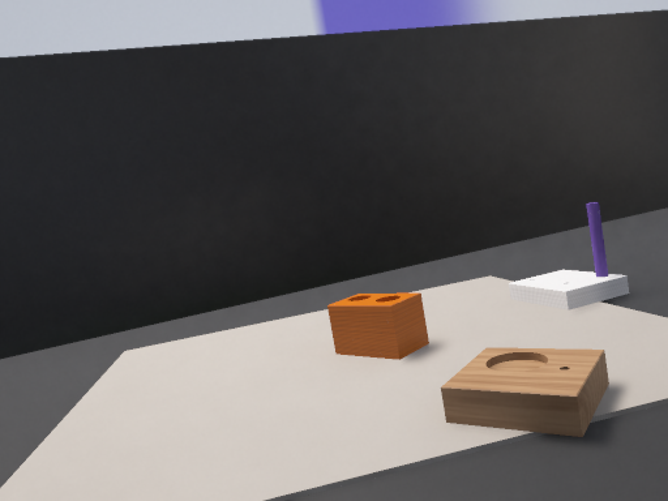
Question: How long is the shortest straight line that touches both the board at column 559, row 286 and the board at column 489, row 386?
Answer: ~15.9cm

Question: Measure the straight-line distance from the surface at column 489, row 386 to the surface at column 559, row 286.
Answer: ~24.2cm

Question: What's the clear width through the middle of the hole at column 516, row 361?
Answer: ~3.3cm

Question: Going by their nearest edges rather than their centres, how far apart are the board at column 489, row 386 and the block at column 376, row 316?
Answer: ~8.3cm

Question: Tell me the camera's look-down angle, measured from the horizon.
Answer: ~5 degrees

